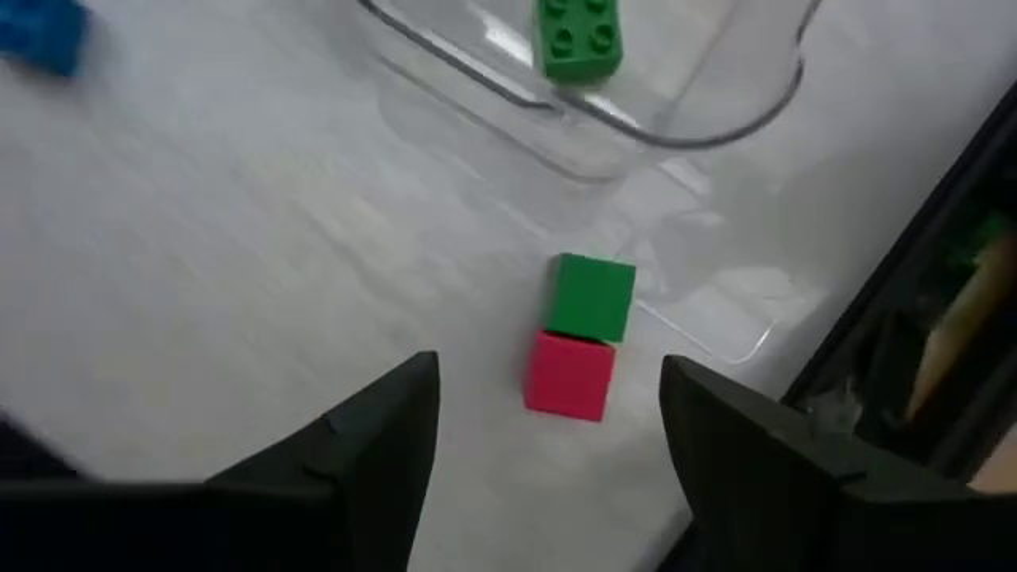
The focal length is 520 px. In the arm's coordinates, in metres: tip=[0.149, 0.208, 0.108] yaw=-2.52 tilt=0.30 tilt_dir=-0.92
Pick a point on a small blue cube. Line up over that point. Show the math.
Small blue cube: pixel (40, 23)
Going straight down, the gripper lands at: (535, 313)
Offset right in the picture ≈ -0.196 m
Offset up in the picture ≈ 0.115 m
Picture right, in the arm's axes = (cos(yaw), sin(yaw)) = (cos(-2.52), sin(-2.52)) = (-0.813, -0.582)
Picture up, in the arm's axes = (-sin(yaw), cos(yaw)) = (0.582, -0.813)
Move = offset right × picture right + offset up × picture up = -0.196 × (-0.813, -0.582) + 0.115 × (0.582, -0.813) = (0.226, 0.021) m
New position = tip + move = (0.149, 0.208) + (0.226, 0.021) = (0.375, 0.229) m
Length of the move = √(0.226² + 0.021²) = 0.227 m
Lined up before the move (within 0.02 m)? 0.227 ≥ 0.02, so no
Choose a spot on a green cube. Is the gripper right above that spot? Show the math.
Green cube: pixel (591, 299)
Going straight down, the gripper lands at: (535, 313)
Offset right in the picture ≈ 0.020 m
Offset up in the picture ≈ 0.008 m
Picture right, in the arm's axes = (cos(yaw), sin(yaw)) = (cos(-2.52), sin(-2.52)) = (-0.813, -0.582)
Picture up, in the arm's axes = (-sin(yaw), cos(yaw)) = (0.582, -0.813)
Move = offset right × picture right + offset up × picture up = 0.020 × (-0.813, -0.582) + 0.008 × (0.582, -0.813) = (-0.012, -0.018) m
New position = tip + move = (0.149, 0.208) + (-0.012, -0.018) = (0.137, 0.190) m
Length of the move = √((-0.012)² + (-0.018)²) = 0.022 m
Lined up (within 0.02 m)? 0.022 ≥ 0.02, so no
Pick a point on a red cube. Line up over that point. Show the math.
Red cube: pixel (569, 363)
Going straight down, the gripper lands at: (535, 313)
Offset right in the picture ≈ 0.013 m
Offset up in the picture ≈ -0.017 m
Picture right, in the arm's axes = (cos(yaw), sin(yaw)) = (cos(-2.52), sin(-2.52)) = (-0.813, -0.582)
Picture up, in the arm's axes = (-sin(yaw), cos(yaw)) = (0.582, -0.813)
Move = offset right × picture right + offset up × picture up = 0.013 × (-0.813, -0.582) + (-0.017) × (0.582, -0.813) = (-0.020, 0.006) m
New position = tip + move = (0.149, 0.208) + (-0.020, 0.006) = (0.129, 0.214) m
Length of the move = √((-0.020)² + 0.006²) = 0.021 m
Lined up before the move (within 0.02 m)? 0.021 ≥ 0.02, so no
